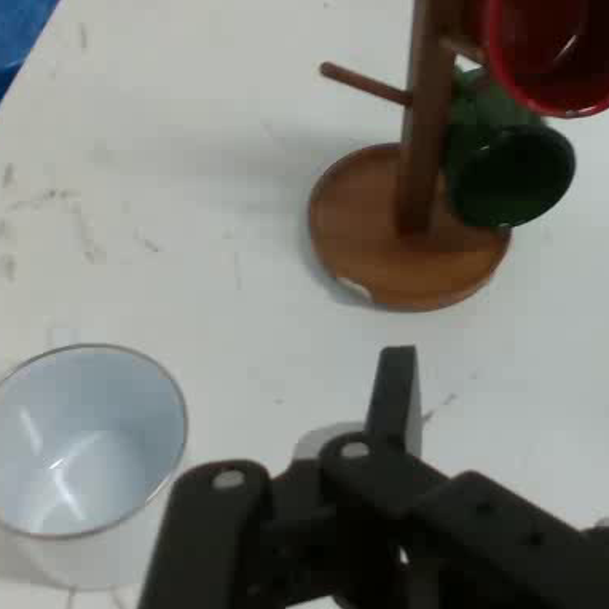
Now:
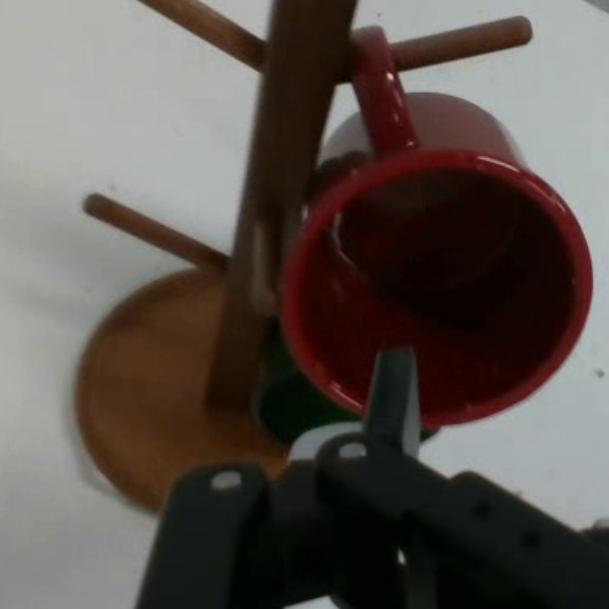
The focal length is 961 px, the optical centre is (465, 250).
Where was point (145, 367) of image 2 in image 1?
[347, 221]
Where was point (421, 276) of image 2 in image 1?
[534, 65]
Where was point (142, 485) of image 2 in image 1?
[379, 289]
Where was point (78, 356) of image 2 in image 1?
[295, 232]
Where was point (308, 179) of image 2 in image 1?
out of view
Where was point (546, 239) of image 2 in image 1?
out of view
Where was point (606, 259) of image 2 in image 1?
out of view
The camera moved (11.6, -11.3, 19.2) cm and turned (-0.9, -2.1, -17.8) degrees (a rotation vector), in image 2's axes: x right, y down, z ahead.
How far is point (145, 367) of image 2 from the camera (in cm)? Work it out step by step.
In image 1: (347, 221)
Lens distortion: small
With the camera's turn undone = (347, 221) rotated by (0.9, 2.1, 17.8) degrees = (399, 177)
Disparity in x = 399 - 145 = 254 px
Pixels from centre = 399 - 465 = -66 px
Depth = (focal length × move right - pixels from centre × move ahead) / disparity = (961 × 11.6 - (-66) × 19.2) / 254 = (11147.6 - (-1267.2)) / 254 = 12414.8 / 254 = 48.9 cm
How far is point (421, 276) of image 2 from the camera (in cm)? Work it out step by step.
In image 1: (534, 65)
Lens distortion: small
With the camera's turn undone = (534, 65) rotated by (0.9, 2.1, 17.8) degrees = (625, 84)
Disparity in x = 625 - 421 = 204 px
Pixels from centre = 625 - 465 = 160 px
Depth = (focal length × move right - pixels from centre × move ahead) / disparity = (961 × 11.6 - 160 × 19.2) / 204 = (11147.6 - 3072) / 204 = 8075.6 / 204 = 39.6 cm
